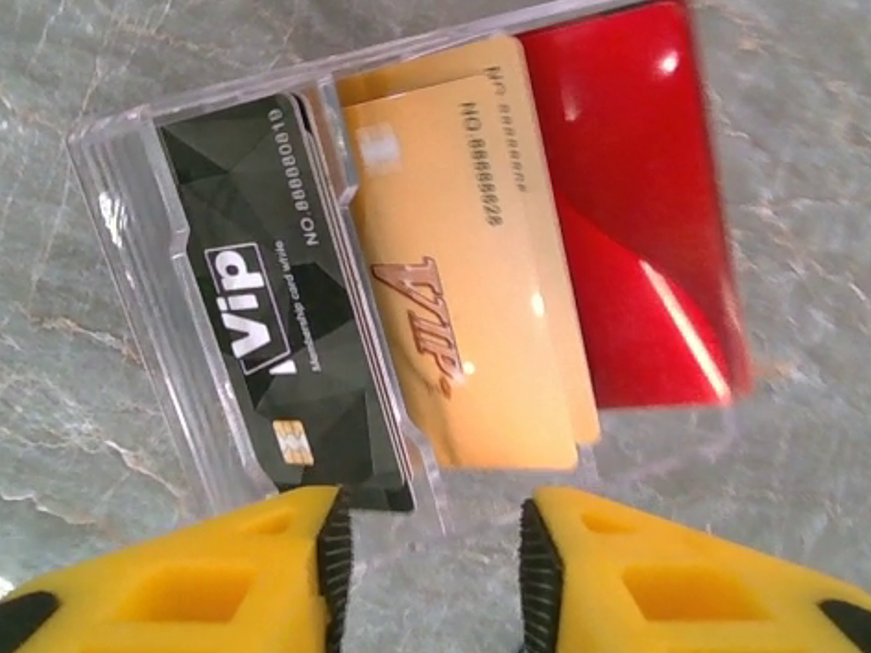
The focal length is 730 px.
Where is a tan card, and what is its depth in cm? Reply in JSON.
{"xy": [465, 288], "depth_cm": 15.0}
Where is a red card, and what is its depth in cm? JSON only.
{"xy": [632, 178], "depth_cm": 14.7}
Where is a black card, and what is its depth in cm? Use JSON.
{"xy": [277, 307], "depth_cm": 15.2}
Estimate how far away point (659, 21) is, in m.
0.14
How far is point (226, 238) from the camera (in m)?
0.15
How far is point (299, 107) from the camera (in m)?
0.14
